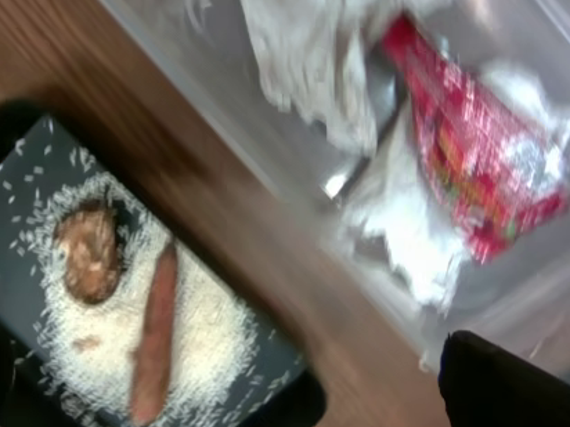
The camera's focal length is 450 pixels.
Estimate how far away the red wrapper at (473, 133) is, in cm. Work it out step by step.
Actual size: about 13.1 cm
Opposite edges: (403, 16), (531, 228)
Size in the image = sqrt((531 - 403)^2 + (228 - 16)^2) = 248 px
Depth = focal length * actual size / size in the image = 450 * 13.1 / 248 = 23.8 cm
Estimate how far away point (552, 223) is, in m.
0.274
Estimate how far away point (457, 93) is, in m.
0.229
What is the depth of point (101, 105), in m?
0.293
